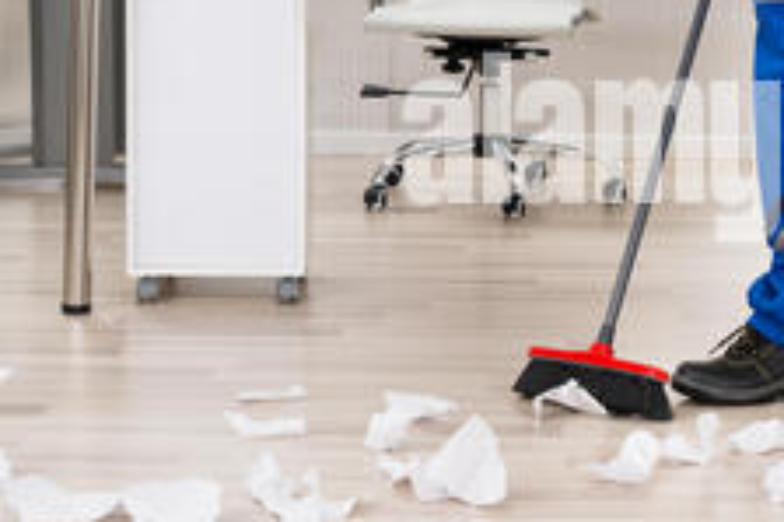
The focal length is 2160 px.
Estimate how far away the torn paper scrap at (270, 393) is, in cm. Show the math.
Opposite edges: (235, 399), (306, 391)
True span ≈ 10.8 cm
Span in the image = √((306 - 235)² + (399 - 391)²) = 71 px
Depth = focal length × true span / span in the image = 2160 × 10.8 / 71 = 328.6 cm
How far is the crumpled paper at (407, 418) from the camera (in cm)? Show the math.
Opposite edges: (366, 448), (449, 399)
True span ≈ 13.6 cm
Span in the image = √((449 - 366)² + (448 - 399)²) = 96 px
Depth = focal length × true span / span in the image = 2160 × 13.6 / 96 = 306.0 cm
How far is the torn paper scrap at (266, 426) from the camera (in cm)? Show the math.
Opposite edges: (227, 422), (306, 429)
True span ≈ 11.2 cm
Span in the image = √((306 - 227)² + (429 - 422)²) = 79 px
Depth = focal length × true span / span in the image = 2160 × 11.2 / 79 = 306.2 cm
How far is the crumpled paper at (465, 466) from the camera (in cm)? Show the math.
Opposite edges: (411, 476), (508, 476)
True span ≈ 12.3 cm
Span in the image = 508 - 411 = 97 px
Depth = focal length × true span / span in the image = 2160 × 12.3 / 97 = 273.9 cm
